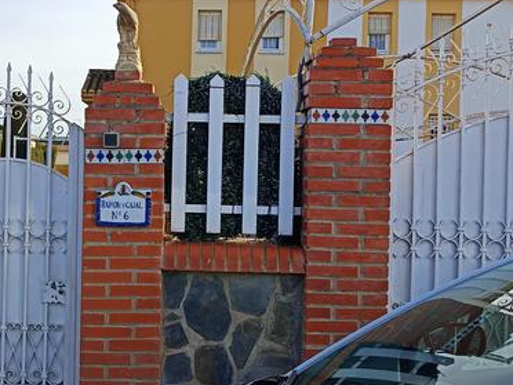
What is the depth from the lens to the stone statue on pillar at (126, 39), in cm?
411.7
